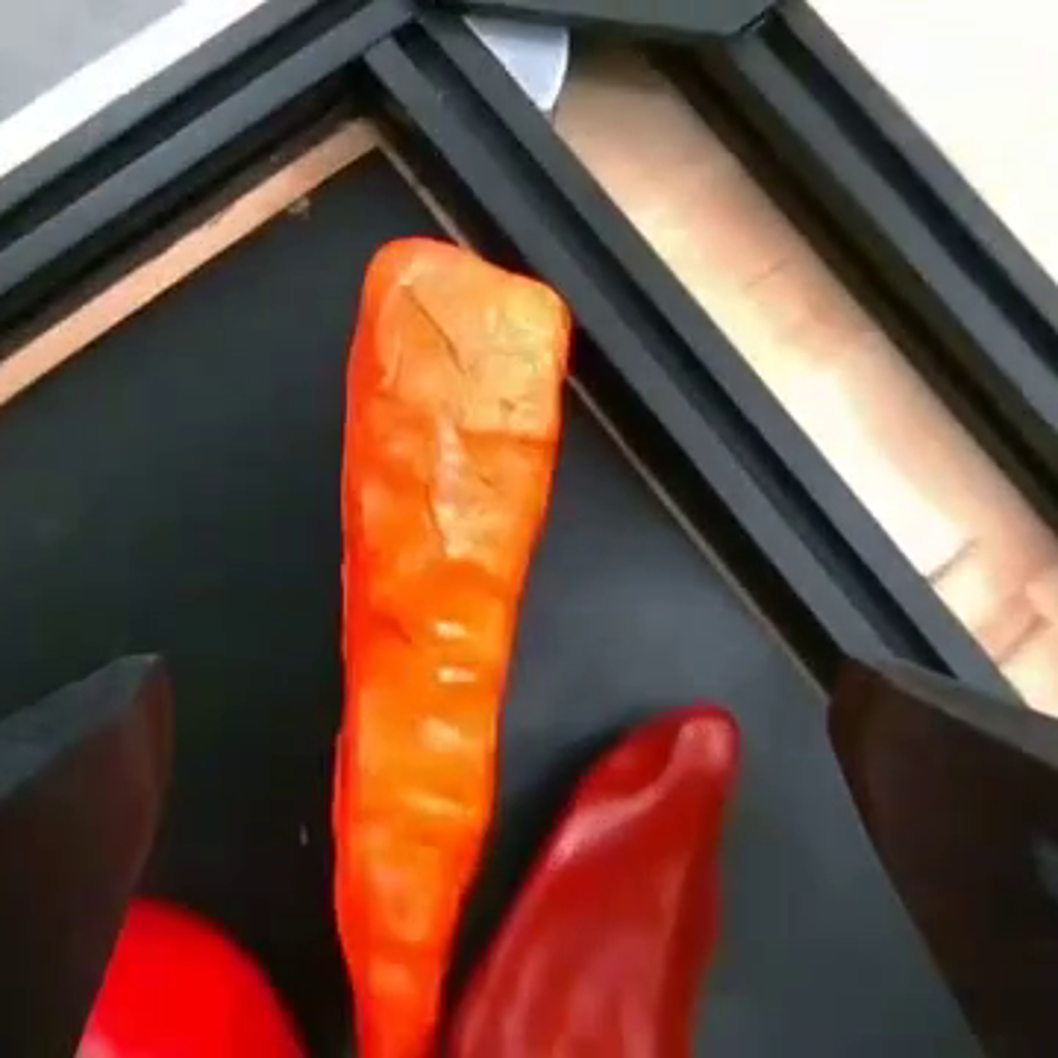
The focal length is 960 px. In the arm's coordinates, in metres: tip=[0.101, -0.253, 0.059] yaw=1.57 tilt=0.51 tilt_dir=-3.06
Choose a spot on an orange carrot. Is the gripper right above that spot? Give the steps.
Orange carrot: pixel (427, 648)
Spot straight below the gripper: (509, 689)
Offset right in the picture ≈ -0.012 m
Offset up in the picture ≈ 0.006 m
Picture right, in the arm's axes = (cos(yaw), sin(yaw)) = (cos(1.57), sin(1.57)) = (0.001, 1.000)
Picture up, in the arm's axes = (-sin(yaw), cos(yaw)) = (-1.000, 0.001)
Move = offset right * picture right + offset up * picture up = -0.012 * (0.001, 1.000) + 0.006 * (-1.000, 0.001) = (-0.006, -0.012) m
Goal = tip + move = (0.101, -0.253) + (-0.006, -0.012) = (0.095, -0.265) m
Distance to move = sqrt((-0.006)^2 + (-0.012)^2) = 0.013 m
Lined up (within 0.02 m)? 0.013 < 0.02, so yes
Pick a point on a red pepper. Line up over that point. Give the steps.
Red pepper: pixel (603, 853)
Spot straight below the gripper: (509, 689)
Offset right in the picture ≈ 0.016 m
Offset up in the picture ≈ -0.027 m
Picture right, in the arm's axes = (cos(yaw), sin(yaw)) = (cos(1.57), sin(1.57)) = (0.001, 1.000)
Picture up, in the arm's axes = (-sin(yaw), cos(yaw)) = (-1.000, 0.001)
Move = offset right * picture right + offset up * picture up = 0.016 * (0.001, 1.000) + (-0.027) * (-1.000, 0.001) = (0.027, 0.016) m
Goal = tip + move = (0.101, -0.253) + (0.027, 0.016) = (0.128, -0.237) m
Distance to move = sqrt(0.027^2 + 0.016^2) = 0.031 m
Lined up before moving (within 0.02 m)? 0.031 >= 0.02, so no
